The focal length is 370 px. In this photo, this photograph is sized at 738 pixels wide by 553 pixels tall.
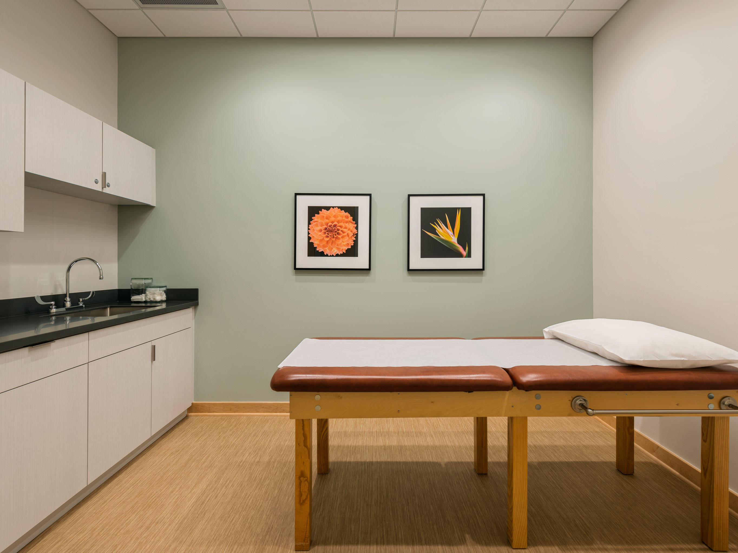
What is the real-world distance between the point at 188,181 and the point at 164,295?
904 millimetres

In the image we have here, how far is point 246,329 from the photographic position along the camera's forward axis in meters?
2.95

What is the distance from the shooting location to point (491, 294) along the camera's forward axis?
2.93m

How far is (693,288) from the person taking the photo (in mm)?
2019

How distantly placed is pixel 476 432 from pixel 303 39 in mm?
3080

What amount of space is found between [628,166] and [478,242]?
110 centimetres

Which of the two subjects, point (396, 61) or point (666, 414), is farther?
point (396, 61)

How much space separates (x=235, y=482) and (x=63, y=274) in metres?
1.74

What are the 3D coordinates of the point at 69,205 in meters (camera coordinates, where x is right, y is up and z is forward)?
(-1.97, 0.47, 2.48)

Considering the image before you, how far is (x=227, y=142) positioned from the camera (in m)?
2.95

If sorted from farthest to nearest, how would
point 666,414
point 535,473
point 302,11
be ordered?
1. point 302,11
2. point 535,473
3. point 666,414

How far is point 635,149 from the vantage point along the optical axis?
8.13 feet

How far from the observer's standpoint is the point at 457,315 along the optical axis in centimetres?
293

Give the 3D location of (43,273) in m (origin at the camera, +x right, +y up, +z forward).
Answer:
(-1.99, 0.02, 2.30)

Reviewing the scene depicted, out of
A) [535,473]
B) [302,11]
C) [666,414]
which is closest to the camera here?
[666,414]

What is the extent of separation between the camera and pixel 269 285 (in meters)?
2.94

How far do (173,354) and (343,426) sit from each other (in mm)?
1307

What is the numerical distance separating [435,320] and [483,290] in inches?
17.6

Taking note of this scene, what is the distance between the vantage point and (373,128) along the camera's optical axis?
2.93m

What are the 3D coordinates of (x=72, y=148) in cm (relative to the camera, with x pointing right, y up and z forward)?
(-166, 72, 211)

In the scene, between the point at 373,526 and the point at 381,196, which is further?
the point at 381,196

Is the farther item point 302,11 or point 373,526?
point 302,11

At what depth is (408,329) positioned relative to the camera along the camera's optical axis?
9.64ft
